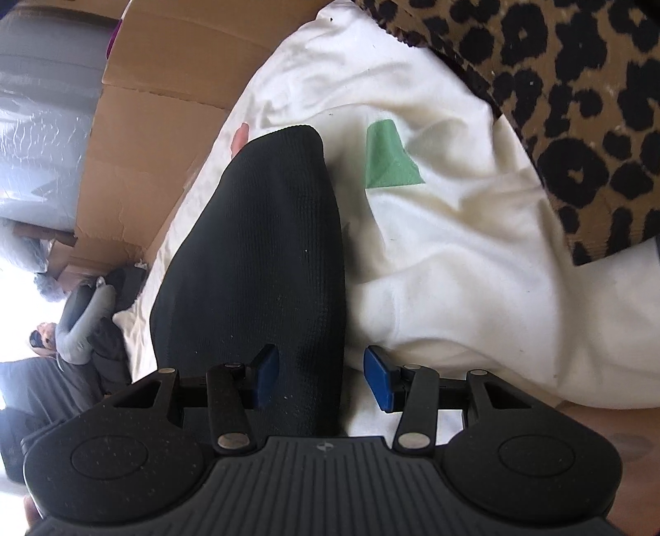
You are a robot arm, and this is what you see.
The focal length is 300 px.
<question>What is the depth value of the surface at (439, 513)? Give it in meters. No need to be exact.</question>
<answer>0.04 m</answer>
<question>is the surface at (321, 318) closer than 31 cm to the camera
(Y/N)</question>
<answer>Y</answer>
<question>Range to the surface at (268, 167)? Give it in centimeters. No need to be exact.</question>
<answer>17 cm</answer>
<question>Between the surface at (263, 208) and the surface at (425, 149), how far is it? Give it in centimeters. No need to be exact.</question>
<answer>10 cm</answer>
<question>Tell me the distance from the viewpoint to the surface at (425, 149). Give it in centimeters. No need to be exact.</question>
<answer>13 cm</answer>
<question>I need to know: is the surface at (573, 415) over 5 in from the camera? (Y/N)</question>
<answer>N</answer>
